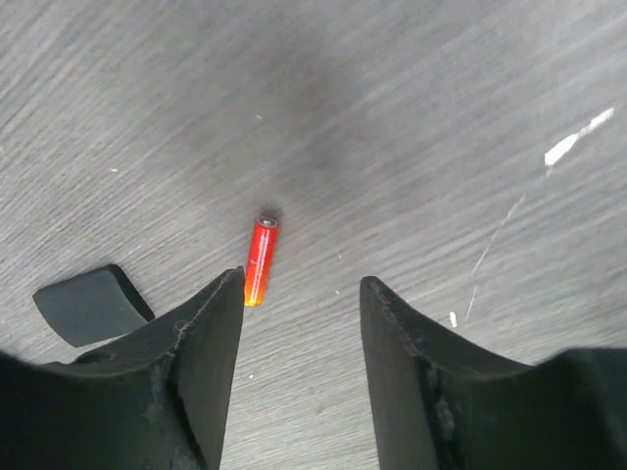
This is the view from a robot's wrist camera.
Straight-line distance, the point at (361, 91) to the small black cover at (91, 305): 17.0 centimeters.
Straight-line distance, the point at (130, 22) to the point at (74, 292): 13.5 centimeters.
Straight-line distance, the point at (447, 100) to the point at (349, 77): 3.5 centimeters.
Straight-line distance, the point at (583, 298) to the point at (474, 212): 6.2 centimeters.
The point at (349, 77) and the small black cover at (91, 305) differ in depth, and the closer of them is the point at (349, 77).
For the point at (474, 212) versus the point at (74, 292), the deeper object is the point at (74, 292).
